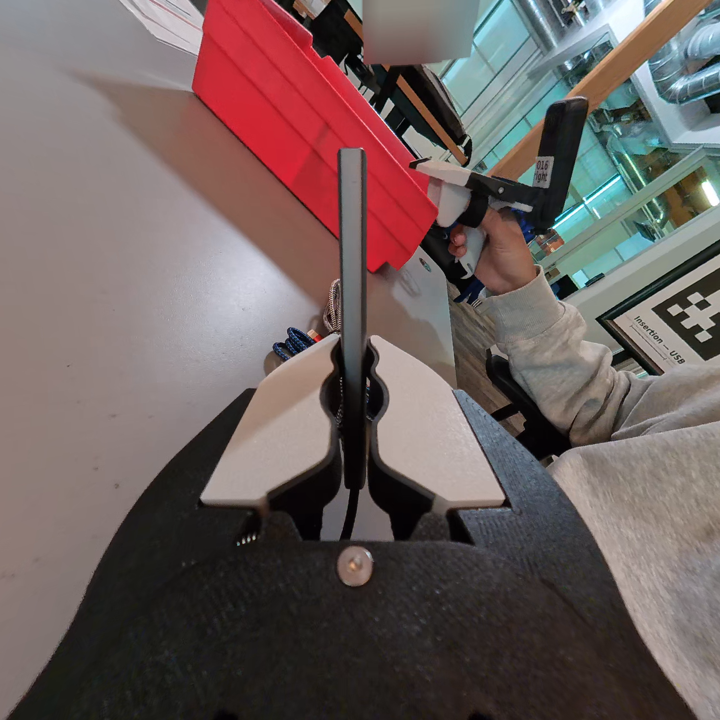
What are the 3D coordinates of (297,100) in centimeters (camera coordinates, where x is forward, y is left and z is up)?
(28.6, 5.9, 24.6)

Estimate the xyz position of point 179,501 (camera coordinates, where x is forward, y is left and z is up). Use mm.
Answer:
(64, 38, -30)

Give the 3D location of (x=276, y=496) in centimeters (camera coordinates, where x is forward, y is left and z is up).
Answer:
(6.5, 1.8, -2.9)

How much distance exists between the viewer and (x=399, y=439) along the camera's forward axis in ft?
0.25

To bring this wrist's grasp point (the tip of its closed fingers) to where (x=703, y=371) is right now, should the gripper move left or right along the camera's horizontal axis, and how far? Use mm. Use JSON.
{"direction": "right", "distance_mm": 369}

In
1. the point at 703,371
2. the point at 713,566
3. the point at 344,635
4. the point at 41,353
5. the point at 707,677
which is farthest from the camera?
the point at 703,371

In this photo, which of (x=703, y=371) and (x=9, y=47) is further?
(x=703, y=371)

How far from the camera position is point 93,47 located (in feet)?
0.79

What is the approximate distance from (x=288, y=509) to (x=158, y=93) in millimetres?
377

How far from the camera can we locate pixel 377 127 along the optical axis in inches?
17.61

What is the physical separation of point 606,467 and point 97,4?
650 millimetres

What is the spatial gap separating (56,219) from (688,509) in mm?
460

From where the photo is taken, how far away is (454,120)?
1346 mm

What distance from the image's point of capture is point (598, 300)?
8.410 ft

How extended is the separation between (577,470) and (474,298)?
3.17m

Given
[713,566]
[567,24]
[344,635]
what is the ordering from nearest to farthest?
1. [344,635]
2. [713,566]
3. [567,24]

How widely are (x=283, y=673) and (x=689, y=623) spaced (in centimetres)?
31.1

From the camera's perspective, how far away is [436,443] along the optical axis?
7.6cm

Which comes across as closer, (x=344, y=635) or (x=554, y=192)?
(x=344, y=635)

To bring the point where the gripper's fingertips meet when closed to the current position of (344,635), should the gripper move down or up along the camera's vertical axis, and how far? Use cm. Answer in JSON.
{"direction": "down", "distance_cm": 4.8}

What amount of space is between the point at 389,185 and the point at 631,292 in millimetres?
3142

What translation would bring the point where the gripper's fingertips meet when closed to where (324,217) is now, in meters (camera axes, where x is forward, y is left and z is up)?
(0.200, 0.038, 0.153)

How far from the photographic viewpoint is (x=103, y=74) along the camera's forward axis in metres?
0.23

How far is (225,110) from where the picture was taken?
31.2cm

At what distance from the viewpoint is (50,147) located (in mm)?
165

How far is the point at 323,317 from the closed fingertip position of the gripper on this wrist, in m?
0.12

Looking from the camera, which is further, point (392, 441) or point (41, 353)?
point (41, 353)
